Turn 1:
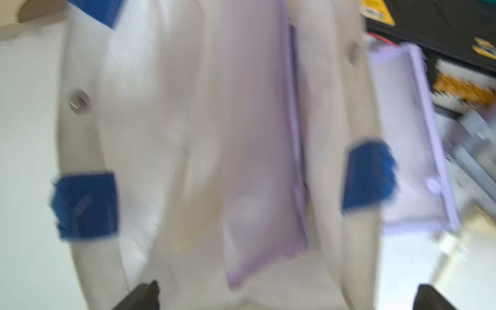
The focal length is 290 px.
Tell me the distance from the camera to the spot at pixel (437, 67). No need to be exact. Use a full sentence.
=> The spot at pixel (437, 67) sits 14 in from the camera.
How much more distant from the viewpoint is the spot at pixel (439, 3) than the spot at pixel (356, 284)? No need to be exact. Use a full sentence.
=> Along the optical axis, the spot at pixel (439, 3) is offset behind the spot at pixel (356, 284) by 8 in.
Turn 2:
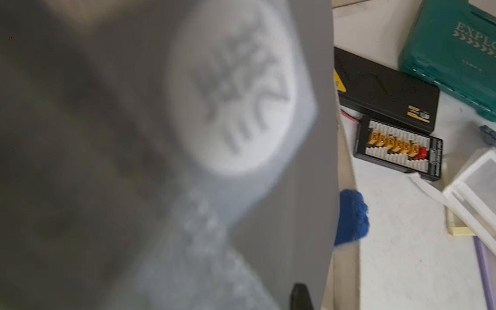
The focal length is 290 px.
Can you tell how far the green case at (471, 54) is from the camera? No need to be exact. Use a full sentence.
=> Along the camera's viewing axis, the green case at (471, 54) is 18 in out.
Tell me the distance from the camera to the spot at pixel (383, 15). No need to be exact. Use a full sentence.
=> From the viewpoint of this photo, the spot at pixel (383, 15) is 21 in away.
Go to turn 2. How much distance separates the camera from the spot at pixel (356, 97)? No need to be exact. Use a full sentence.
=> Along the camera's viewing axis, the spot at pixel (356, 97) is 18 in out.
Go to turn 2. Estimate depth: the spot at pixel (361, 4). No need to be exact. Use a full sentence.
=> The depth of the spot at pixel (361, 4) is 21 in.
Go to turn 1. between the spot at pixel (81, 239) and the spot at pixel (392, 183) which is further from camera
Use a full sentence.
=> When the spot at pixel (81, 239) and the spot at pixel (392, 183) are compared by camera distance, the farther is the spot at pixel (81, 239).
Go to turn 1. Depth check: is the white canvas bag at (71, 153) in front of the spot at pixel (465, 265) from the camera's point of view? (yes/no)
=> Yes
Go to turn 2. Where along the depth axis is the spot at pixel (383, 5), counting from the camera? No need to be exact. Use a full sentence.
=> The estimated depth of the spot at pixel (383, 5) from the camera is 21 in.
